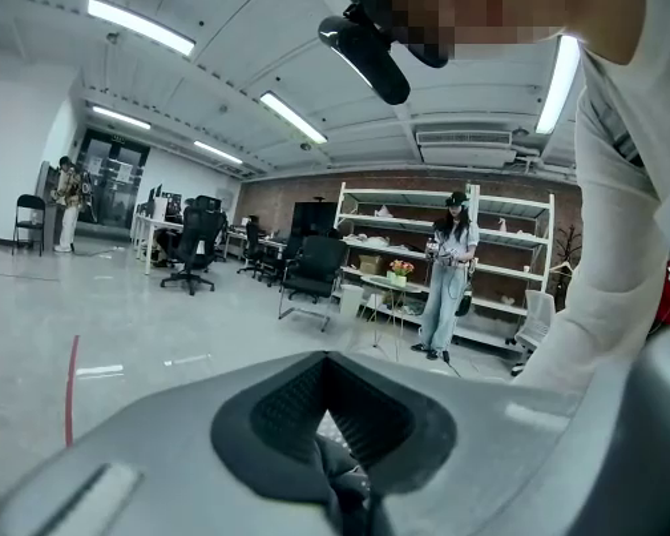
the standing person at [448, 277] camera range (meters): 1.7
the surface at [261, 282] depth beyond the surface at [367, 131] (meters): 0.7
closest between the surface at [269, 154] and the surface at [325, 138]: surface at [325, 138]
